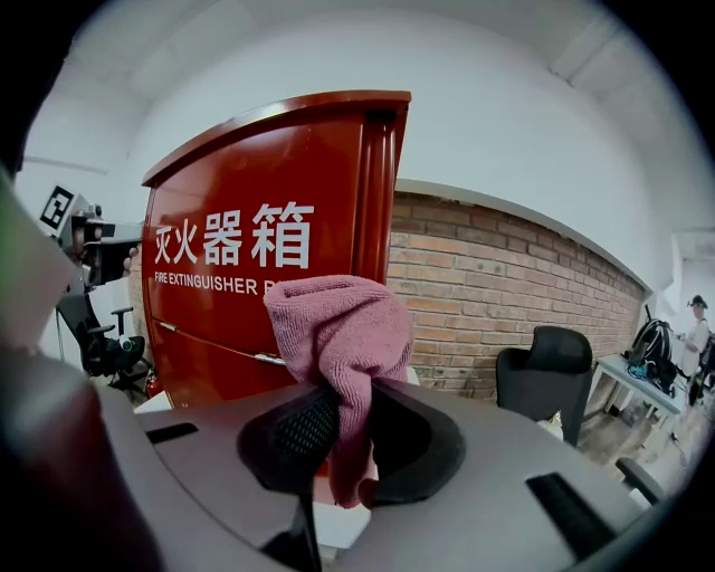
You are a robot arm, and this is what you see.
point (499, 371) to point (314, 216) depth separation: 14.7 in.
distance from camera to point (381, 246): 4.1 in.
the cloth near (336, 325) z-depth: 3.6 in.
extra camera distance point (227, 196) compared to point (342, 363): 1.1 in.
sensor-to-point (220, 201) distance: 4.3 in.
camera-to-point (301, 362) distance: 3.6 in.
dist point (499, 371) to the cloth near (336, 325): 28.2 in.
